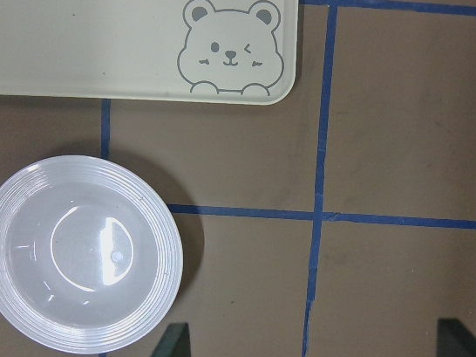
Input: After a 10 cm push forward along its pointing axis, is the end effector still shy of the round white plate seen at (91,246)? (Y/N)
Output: Y
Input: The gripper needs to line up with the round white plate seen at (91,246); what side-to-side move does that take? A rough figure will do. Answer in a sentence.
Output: Lining my fingers up with the round white plate seen at (91,246) takes a sideways move of 9 in left.
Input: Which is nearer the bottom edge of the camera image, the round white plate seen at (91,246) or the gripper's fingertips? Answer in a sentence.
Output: The gripper's fingertips are closer to the bottom edge than the round white plate seen at (91,246).
